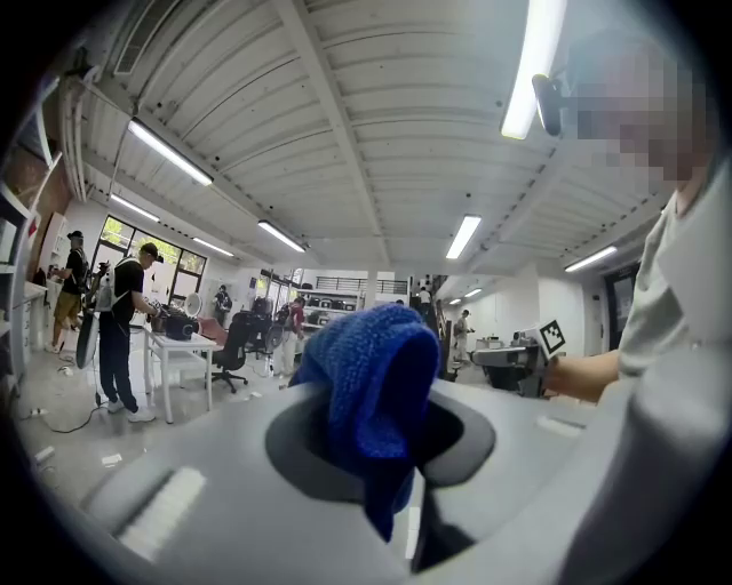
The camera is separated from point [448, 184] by 178 cm.
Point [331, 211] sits 265 cm from the camera.
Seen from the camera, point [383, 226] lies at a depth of 291 cm.
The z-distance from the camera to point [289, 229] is 328 cm.
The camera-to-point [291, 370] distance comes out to 305 cm.
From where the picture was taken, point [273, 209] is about 261 cm away.
